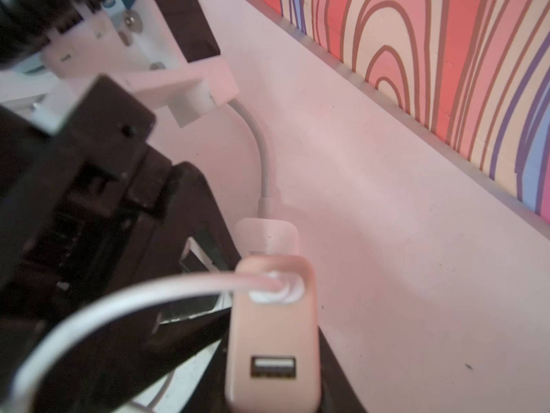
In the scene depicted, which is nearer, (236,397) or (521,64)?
(236,397)

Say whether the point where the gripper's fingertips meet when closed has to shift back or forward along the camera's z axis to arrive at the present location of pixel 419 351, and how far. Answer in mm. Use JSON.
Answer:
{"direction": "forward", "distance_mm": 46}

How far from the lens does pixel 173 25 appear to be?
10.4 cm

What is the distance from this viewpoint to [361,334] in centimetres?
14.3

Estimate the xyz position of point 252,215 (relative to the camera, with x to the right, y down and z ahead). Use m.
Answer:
(-0.016, 0.006, 0.166)

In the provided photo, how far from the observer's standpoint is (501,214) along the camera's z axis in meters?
0.186

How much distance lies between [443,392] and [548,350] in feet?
0.264

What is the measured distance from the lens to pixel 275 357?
0.065m

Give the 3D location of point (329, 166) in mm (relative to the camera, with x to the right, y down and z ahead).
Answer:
(44, -31, 188)

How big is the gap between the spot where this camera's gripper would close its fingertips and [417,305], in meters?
0.110

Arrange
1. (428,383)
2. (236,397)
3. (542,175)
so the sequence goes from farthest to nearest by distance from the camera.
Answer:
(542,175)
(428,383)
(236,397)

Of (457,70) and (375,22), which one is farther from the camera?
(375,22)

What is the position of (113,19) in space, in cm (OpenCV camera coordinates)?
(-6.6, -7.2, 9.4)

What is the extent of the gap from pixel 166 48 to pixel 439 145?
0.247m

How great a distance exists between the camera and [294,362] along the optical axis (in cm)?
6.5

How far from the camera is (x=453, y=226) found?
17.7 cm

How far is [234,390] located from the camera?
62 mm

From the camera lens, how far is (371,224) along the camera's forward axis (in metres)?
0.172

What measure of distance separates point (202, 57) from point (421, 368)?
0.201 m

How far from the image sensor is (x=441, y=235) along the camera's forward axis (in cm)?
17.4

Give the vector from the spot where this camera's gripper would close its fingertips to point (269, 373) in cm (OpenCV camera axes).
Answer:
(-0.2, -0.7, -3.1)

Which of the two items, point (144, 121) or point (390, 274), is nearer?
point (144, 121)

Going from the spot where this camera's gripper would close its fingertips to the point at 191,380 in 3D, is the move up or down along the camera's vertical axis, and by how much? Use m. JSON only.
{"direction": "down", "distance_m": 0.039}

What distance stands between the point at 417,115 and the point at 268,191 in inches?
7.06

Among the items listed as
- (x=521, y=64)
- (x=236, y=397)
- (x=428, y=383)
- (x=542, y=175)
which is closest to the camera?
(x=236, y=397)

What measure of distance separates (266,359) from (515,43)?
0.814 feet

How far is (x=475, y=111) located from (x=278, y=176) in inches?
7.22
